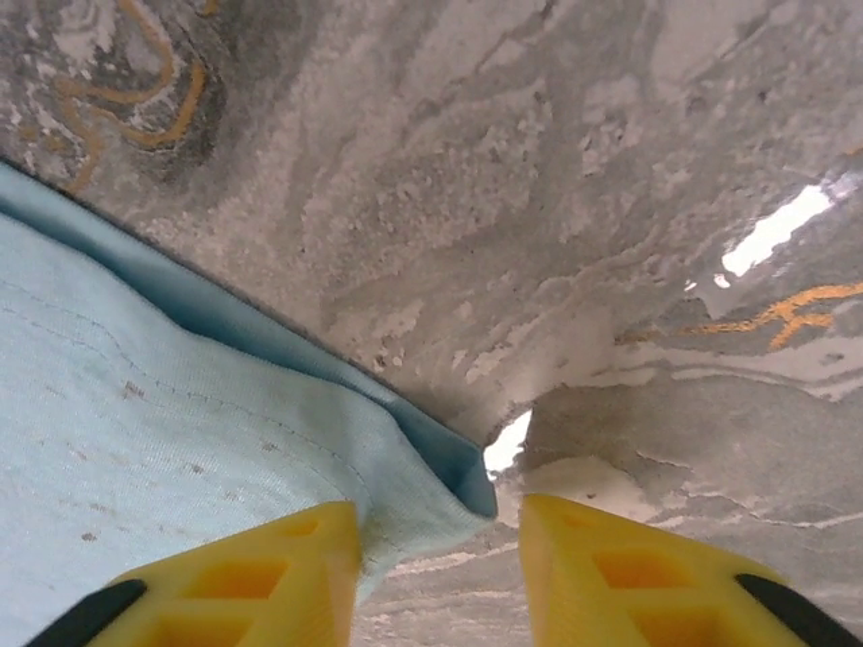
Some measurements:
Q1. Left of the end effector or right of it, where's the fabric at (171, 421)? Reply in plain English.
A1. Left, judging by the image.

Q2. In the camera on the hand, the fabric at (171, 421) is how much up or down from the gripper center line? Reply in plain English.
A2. Estimate: 11 millimeters up.

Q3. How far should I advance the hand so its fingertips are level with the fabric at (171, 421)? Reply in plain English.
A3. Around 15 millimeters forward.

